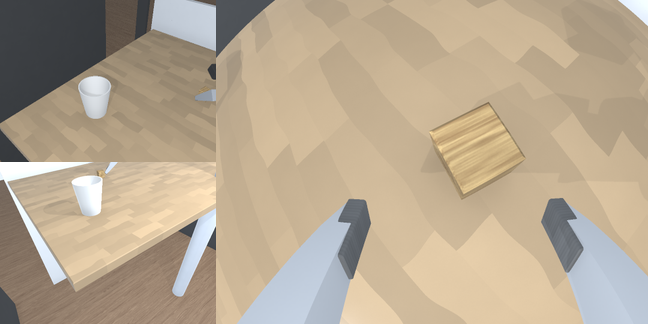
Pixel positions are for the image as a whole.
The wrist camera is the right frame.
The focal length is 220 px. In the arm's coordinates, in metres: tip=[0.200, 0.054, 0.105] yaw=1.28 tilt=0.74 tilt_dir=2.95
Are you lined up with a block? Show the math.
Block: pixel (476, 149)
Where the gripper would land if lowered vertically: (458, 215)
Gap right in the image ≈ 0.007 m
Gap up in the image ≈ 0.027 m
Image right, in the arm's axes = (cos(yaw), sin(yaw)) = (cos(1.28), sin(1.28)) = (0.287, 0.958)
Image up, in the arm's axes = (-sin(yaw), cos(yaw)) = (-0.958, 0.287)
Move = gap right × image right + gap up × image up = 0.007 × (0.287, 0.958) + 0.027 × (-0.958, 0.287) = (-0.024, 0.014) m
Goal = tip + move = (0.200, 0.054) + (-0.024, 0.014) = (0.176, 0.068) m
Distance to move = √((-0.024)² + 0.014²) = 0.028 m
Lined up (within 0.02 m)? 0.028 ≥ 0.02, so no
